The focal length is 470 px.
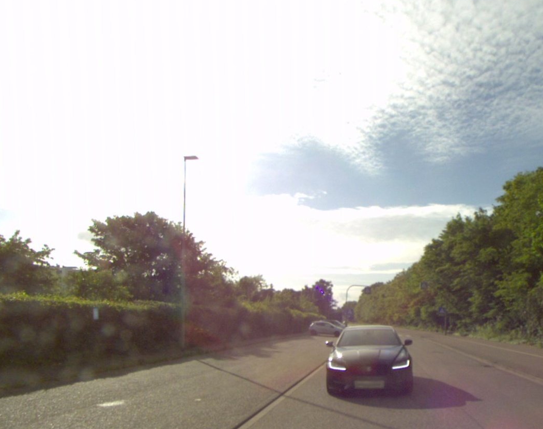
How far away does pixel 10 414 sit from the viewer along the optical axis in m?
8.29

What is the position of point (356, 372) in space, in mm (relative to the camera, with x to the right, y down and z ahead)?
(1706, 3143, 8993)

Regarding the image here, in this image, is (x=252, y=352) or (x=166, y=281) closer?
(x=252, y=352)

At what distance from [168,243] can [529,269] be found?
27079 mm

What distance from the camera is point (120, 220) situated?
37.9 m

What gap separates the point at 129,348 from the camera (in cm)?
1810

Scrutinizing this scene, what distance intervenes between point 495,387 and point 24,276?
24939 mm

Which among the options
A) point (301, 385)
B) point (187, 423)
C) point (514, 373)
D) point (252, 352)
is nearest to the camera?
point (187, 423)

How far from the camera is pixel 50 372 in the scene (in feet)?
43.5

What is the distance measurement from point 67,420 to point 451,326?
187ft

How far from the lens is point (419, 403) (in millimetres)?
8148

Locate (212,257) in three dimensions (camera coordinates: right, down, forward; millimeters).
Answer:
(-4461, 3599, 39910)

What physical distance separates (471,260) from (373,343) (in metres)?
31.5

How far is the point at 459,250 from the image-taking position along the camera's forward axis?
41217 mm

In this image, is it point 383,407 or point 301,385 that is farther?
point 301,385

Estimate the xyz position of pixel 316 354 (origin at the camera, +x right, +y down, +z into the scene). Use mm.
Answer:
(2274, 6863, 22708)

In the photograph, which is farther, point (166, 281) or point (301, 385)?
point (166, 281)

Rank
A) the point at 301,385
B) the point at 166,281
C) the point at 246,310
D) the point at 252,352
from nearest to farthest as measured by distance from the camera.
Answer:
the point at 301,385, the point at 252,352, the point at 246,310, the point at 166,281

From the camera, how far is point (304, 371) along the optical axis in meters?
15.3

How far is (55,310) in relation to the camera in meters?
14.2

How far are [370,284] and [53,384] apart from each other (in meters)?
49.9

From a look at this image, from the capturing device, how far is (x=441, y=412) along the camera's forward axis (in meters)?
7.29

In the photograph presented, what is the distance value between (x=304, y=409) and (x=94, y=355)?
32.0ft
